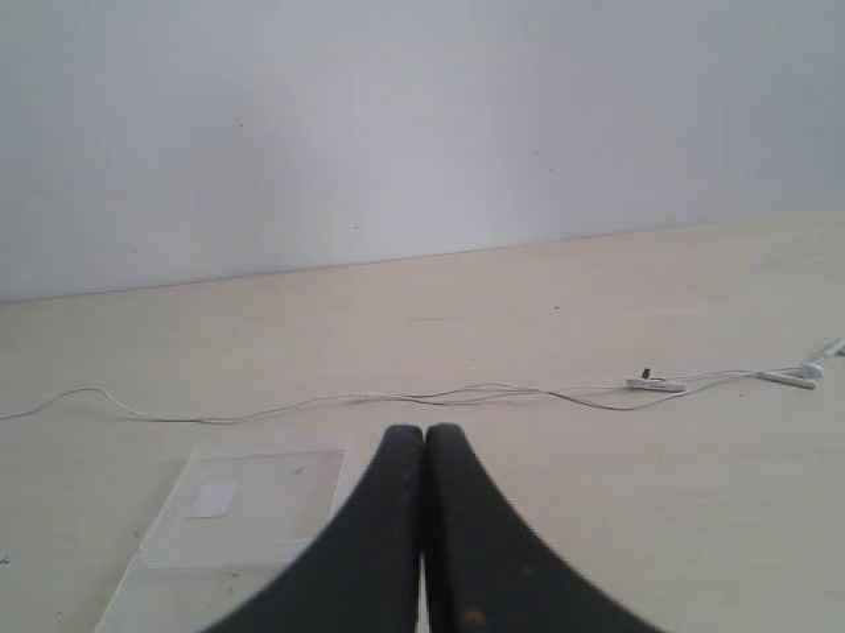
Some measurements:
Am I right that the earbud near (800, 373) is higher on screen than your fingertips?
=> yes
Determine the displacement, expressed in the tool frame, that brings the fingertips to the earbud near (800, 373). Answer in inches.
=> 10.3 inches right, then 5.3 inches down, then 11.6 inches forward
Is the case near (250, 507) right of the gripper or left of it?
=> left
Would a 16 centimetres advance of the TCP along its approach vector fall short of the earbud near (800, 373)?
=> yes
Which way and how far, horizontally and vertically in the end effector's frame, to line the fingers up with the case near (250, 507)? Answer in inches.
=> 4.1 inches left, then 7.5 inches down
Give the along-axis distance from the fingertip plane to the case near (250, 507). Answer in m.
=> about 0.232 metres
